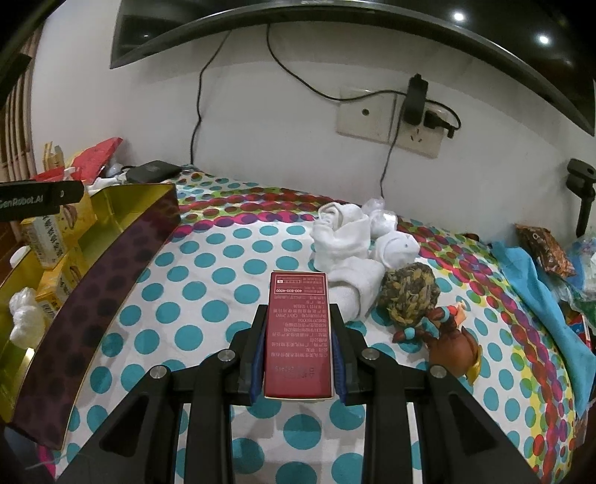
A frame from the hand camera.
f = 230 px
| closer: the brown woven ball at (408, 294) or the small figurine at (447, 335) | the small figurine |
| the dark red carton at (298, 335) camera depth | 9 cm |
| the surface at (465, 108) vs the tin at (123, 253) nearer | the tin at (123, 253) |
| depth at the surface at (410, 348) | 16 cm |
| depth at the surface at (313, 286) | 11 cm |
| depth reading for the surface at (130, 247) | 18 cm |
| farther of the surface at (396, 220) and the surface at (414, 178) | the surface at (414, 178) |
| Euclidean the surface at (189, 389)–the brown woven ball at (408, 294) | 16 cm |
